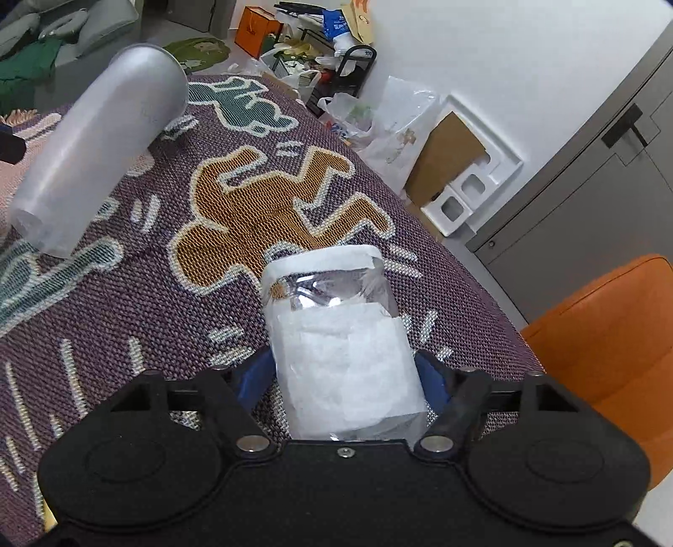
camera depth of the orange chair at 610,349: 13 in
distance between pixel 577,383 and the orange chair at 610,349: 3 in
depth to pixel 381,242: 10 in
